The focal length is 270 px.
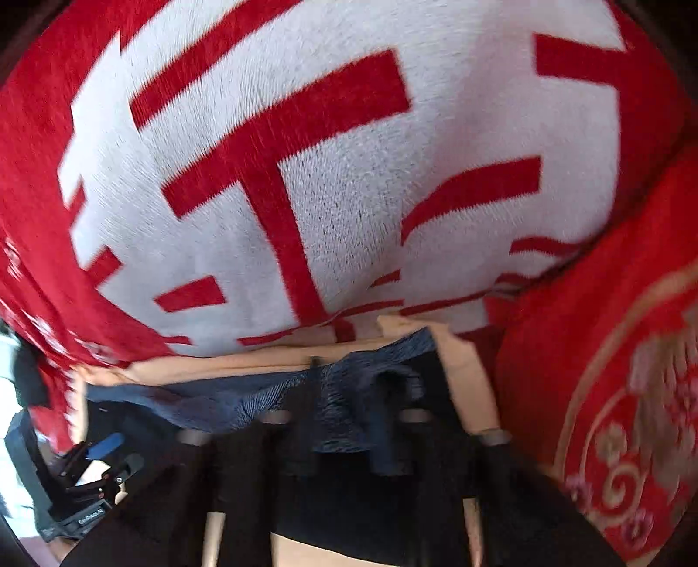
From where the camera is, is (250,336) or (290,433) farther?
(250,336)

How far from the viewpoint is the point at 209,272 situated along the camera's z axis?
12.6 cm

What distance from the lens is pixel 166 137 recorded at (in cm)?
6.7

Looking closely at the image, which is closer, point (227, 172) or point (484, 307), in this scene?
point (227, 172)

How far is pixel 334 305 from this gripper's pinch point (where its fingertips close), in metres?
0.037

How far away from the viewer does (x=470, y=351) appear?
17.5 cm

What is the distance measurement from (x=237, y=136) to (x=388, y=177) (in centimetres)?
5.4

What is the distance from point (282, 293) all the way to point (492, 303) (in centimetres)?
14.6

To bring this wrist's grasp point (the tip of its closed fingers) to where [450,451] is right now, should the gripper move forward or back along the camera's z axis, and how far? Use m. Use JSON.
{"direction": "back", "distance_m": 0.063}

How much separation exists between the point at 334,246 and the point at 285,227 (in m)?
0.023

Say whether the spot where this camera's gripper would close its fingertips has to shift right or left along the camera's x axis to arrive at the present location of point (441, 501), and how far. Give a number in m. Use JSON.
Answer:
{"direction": "right", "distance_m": 0.023}

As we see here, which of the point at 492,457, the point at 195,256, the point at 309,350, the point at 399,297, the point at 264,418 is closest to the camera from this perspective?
the point at 492,457

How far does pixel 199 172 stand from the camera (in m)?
0.081

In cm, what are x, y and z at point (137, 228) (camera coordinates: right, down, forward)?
(-9.8, -3.3, 9.7)

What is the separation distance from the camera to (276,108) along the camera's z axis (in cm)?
6.5

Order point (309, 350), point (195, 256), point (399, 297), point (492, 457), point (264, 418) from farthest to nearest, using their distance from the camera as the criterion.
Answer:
1. point (309, 350)
2. point (399, 297)
3. point (195, 256)
4. point (264, 418)
5. point (492, 457)

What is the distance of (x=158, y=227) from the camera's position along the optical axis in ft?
0.323

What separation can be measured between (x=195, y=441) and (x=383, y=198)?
4.25 inches

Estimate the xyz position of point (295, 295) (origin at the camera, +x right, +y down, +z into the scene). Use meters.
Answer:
(-0.025, -0.001, 0.140)

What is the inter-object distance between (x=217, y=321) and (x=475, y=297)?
179 millimetres

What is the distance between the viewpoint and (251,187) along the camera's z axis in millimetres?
89

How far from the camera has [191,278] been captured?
0.426 feet

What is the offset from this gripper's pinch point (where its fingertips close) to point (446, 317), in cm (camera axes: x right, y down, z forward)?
(7.5, -2.2, 5.6)

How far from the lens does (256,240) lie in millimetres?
111

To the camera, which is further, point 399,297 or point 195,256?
point 399,297

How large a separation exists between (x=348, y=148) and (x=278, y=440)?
98mm

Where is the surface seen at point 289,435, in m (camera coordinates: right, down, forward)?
(-0.017, 0.044, 0.076)
